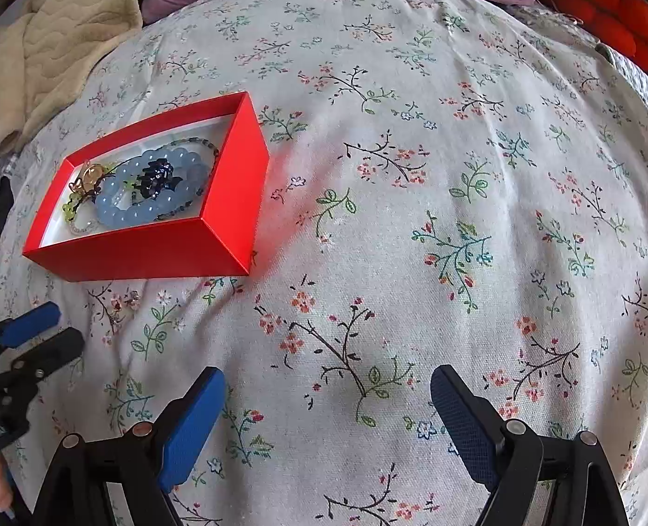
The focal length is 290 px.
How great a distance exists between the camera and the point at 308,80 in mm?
210

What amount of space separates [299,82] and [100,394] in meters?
0.282

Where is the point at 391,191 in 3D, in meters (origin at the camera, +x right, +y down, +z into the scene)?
(0.038, -0.041, 0.158)

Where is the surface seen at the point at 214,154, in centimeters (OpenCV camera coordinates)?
(-6.1, -6.2, 14.6)

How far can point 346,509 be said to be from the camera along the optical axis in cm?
9.6

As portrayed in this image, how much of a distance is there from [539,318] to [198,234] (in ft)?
0.568

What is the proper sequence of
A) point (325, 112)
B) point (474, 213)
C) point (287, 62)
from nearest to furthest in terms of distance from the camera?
point (474, 213)
point (325, 112)
point (287, 62)

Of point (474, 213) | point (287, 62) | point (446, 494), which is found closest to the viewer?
point (446, 494)

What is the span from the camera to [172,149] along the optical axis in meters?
0.155

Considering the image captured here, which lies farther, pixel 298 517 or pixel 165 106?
pixel 165 106

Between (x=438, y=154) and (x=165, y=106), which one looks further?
(x=165, y=106)

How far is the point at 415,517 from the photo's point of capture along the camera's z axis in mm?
90

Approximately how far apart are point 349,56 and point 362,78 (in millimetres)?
44

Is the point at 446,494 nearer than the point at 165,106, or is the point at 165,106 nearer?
the point at 446,494

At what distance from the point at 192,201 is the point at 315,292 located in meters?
0.079

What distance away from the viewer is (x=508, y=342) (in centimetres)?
12.0

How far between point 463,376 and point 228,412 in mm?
118

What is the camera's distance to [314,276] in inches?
5.61

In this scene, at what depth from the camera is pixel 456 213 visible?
15.1 centimetres

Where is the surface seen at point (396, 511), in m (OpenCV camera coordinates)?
(0.034, 0.114, 0.092)

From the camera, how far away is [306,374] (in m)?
0.127

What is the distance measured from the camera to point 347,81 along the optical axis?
0.664 feet

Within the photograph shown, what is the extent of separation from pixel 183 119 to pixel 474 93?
22.3 centimetres
